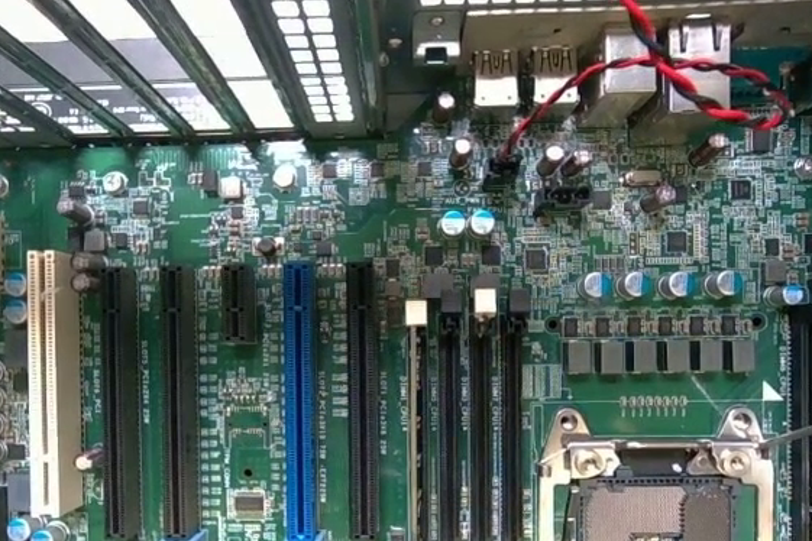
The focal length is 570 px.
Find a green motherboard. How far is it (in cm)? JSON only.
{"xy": [492, 365], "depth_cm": 18.9}
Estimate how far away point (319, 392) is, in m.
0.19
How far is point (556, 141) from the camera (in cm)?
18.8
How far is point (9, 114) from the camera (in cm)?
17.0
